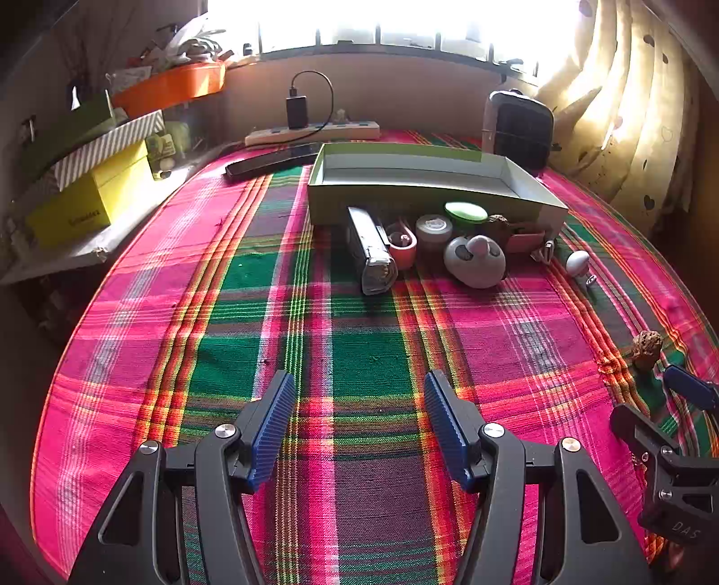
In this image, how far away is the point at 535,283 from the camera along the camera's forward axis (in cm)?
17.5

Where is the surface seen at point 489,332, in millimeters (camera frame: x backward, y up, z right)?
(-144, -15, 73)

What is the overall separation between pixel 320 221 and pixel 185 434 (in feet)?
0.579

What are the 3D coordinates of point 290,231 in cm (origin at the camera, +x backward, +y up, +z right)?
(-21.5, 6.1, -5.7)

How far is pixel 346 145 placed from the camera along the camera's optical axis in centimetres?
28.9

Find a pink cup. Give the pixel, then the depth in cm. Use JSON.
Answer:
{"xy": [402, 245], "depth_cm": 17.9}

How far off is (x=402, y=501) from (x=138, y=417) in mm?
136

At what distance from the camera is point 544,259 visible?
184 mm

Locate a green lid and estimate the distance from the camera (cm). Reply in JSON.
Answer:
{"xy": [465, 212], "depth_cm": 17.9}

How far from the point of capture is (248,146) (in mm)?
424

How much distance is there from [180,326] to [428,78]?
67.9 centimetres

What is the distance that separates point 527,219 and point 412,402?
19.4 centimetres

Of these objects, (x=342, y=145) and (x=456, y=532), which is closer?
(x=456, y=532)

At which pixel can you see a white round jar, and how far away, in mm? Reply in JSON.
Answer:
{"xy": [434, 230], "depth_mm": 179}

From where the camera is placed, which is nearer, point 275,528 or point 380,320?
point 275,528

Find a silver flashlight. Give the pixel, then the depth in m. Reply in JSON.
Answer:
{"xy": [371, 252], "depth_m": 0.150}

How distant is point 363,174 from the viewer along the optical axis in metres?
0.294

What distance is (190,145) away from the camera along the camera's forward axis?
42.6 cm

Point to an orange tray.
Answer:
(175, 88)

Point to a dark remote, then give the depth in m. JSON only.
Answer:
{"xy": [274, 162], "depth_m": 0.317}

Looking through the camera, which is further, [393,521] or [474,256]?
[474,256]

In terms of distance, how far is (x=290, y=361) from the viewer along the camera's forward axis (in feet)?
0.437

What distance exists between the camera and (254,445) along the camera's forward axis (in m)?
0.069
